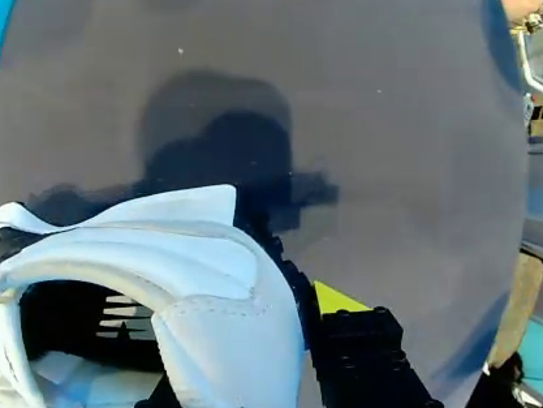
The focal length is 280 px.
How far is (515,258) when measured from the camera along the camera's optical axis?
0.848 feet

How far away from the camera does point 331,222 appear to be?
0.723 ft

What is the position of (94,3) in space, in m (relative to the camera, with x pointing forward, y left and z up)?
(0.165, 0.172, 0.179)

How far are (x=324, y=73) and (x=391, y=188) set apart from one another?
0.368ft

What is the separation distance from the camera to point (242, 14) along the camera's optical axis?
185 millimetres

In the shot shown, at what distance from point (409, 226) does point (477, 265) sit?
4.92 inches

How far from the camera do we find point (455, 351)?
27.1 cm

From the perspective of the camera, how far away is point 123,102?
0.187 metres

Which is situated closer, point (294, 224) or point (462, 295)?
point (294, 224)

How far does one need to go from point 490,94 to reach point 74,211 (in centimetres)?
43.6

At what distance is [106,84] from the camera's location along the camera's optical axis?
0.183 meters

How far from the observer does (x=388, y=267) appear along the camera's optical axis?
234mm

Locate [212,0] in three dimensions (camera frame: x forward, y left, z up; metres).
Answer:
(0.179, 0.052, 0.166)

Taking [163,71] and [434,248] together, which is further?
[434,248]

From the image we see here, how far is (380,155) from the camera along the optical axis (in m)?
0.216

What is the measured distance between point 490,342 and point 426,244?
25.7 cm

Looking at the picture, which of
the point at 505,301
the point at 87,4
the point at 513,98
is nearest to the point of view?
the point at 87,4
